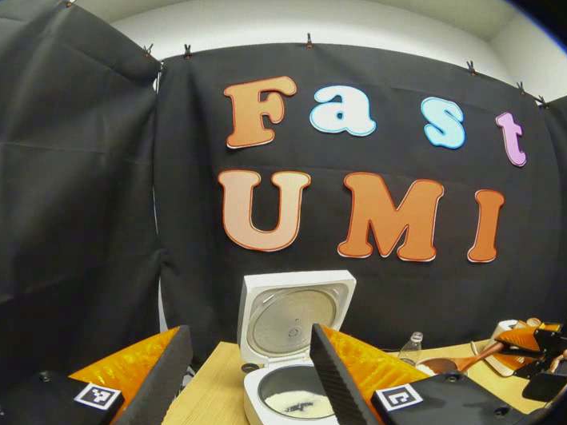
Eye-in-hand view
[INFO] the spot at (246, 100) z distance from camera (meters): 0.906
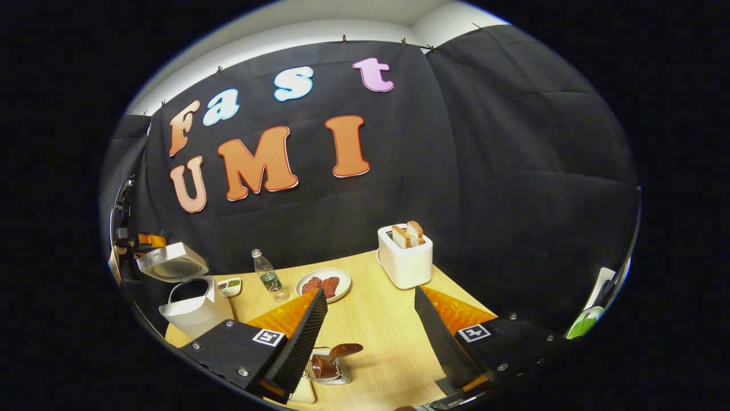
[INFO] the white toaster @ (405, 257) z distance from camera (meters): 0.470
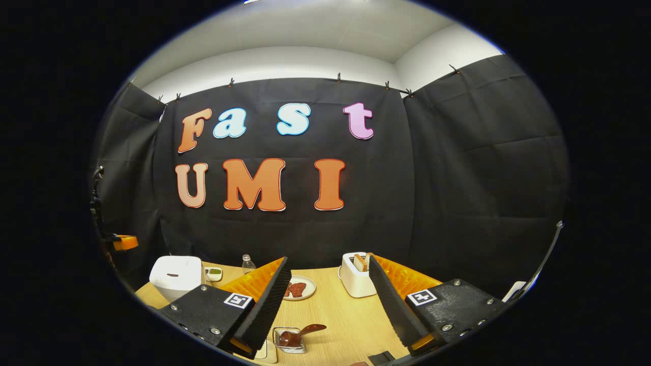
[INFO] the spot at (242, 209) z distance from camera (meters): 0.811
